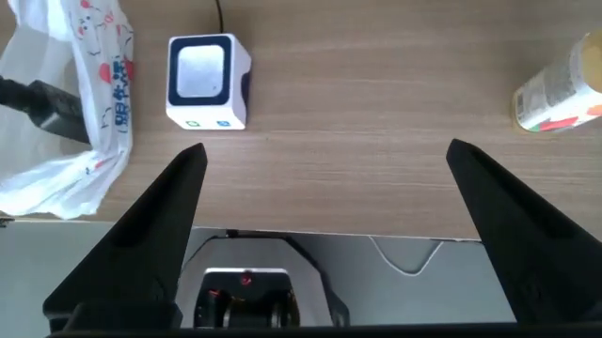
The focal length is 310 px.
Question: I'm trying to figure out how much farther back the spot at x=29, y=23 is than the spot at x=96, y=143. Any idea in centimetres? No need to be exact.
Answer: 9 cm

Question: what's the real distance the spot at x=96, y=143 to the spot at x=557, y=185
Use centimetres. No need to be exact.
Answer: 56 cm

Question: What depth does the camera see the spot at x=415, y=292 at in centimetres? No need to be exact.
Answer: 104 cm

